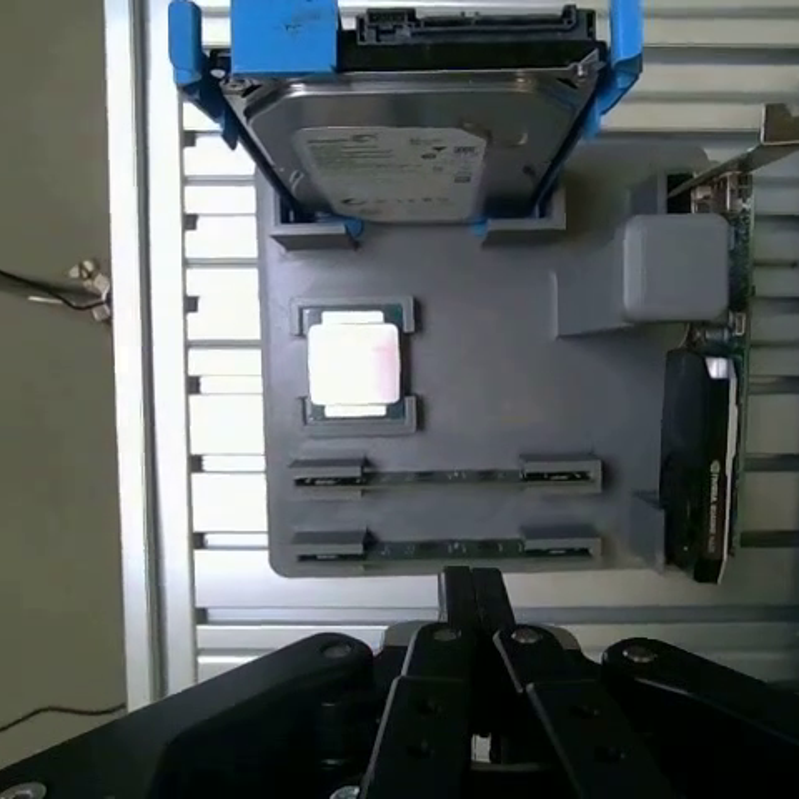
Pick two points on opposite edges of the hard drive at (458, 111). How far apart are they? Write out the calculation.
Real span ≈ 11.2 cm
Opposite edges: (205, 111), (606, 111)
Apparent span = 606 - 205 = 401 px
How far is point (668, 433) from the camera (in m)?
0.286
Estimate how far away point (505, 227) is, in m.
0.277
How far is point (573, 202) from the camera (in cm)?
31.4
